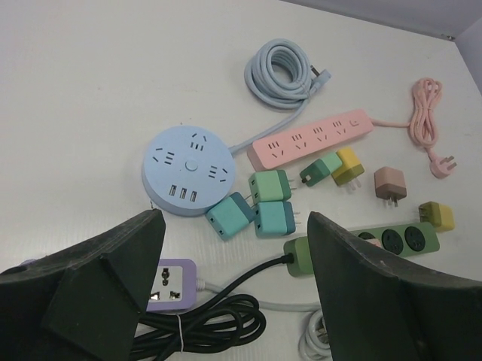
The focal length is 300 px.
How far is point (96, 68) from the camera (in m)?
0.38
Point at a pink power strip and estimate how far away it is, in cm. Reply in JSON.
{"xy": [273, 150], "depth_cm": 39.7}
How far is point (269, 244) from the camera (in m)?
0.38
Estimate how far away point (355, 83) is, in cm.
55.4
